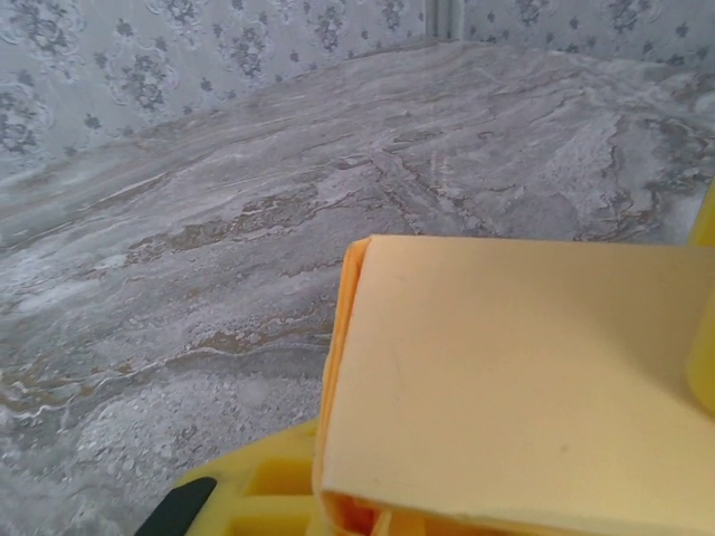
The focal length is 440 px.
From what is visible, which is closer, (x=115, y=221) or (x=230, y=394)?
(x=230, y=394)

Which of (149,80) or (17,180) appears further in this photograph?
(149,80)

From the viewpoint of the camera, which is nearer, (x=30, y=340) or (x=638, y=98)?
(x=30, y=340)

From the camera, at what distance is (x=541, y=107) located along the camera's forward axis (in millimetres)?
362

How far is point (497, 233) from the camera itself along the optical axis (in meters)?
0.23

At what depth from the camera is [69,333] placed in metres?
0.20

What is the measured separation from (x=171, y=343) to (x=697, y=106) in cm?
40.6

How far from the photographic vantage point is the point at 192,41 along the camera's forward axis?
42.3 cm

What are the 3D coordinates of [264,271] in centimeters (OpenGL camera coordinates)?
(-5.1, -0.2, -22.7)

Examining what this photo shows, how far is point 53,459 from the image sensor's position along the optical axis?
0.508ft

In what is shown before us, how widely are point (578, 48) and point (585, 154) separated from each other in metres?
0.33

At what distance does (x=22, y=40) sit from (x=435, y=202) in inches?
13.61

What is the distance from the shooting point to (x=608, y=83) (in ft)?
1.29

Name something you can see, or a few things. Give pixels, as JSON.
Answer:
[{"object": "pale card panel", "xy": [515, 381]}]

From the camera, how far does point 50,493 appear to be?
0.476 feet

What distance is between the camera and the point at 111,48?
0.38 metres

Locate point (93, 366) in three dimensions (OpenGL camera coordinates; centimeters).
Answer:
(-11.6, -4.2, -18.7)

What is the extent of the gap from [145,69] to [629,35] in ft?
1.69
